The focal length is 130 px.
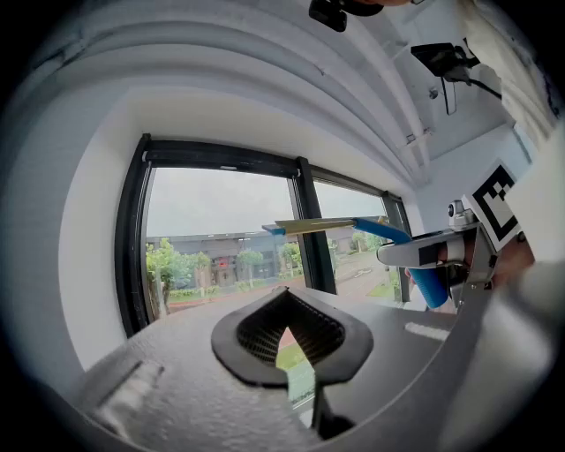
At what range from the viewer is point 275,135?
2.082 ft

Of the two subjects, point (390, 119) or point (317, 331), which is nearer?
point (317, 331)

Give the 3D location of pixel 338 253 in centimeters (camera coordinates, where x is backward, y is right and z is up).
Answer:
(-87.9, 37.7, -21.5)

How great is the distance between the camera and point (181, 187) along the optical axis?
0.558m

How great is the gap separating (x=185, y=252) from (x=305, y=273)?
623 mm

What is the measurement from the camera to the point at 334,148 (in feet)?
2.586

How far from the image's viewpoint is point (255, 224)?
28.09 inches

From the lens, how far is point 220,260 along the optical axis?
1.931 ft

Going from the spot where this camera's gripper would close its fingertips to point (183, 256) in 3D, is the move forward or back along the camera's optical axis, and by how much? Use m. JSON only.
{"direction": "forward", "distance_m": 0.402}

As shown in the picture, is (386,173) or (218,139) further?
(386,173)

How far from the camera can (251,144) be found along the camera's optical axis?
2.188 ft

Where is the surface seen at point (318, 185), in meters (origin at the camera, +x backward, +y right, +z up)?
(-1.013, 0.266, 0.294)

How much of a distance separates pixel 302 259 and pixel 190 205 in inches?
25.90

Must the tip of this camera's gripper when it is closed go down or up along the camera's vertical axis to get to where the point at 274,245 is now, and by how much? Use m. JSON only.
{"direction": "down", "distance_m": 0.075}

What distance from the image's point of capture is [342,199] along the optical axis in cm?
116.5

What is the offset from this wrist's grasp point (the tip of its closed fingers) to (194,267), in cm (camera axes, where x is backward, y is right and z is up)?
(-41.7, -41.7, -14.8)

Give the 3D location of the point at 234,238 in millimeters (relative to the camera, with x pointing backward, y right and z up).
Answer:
(-644, -251, -79)

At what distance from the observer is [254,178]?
0.765 metres

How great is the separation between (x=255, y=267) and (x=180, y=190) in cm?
54.9

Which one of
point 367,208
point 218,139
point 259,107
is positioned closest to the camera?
point 259,107

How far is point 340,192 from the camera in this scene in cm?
117.5

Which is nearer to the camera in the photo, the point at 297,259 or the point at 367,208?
the point at 297,259

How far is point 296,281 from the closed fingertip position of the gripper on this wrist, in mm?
713

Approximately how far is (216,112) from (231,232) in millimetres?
559

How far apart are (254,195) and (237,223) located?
19.2cm

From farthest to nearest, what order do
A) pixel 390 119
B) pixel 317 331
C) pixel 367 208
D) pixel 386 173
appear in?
pixel 367 208
pixel 386 173
pixel 390 119
pixel 317 331

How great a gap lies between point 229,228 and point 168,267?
34.6 centimetres
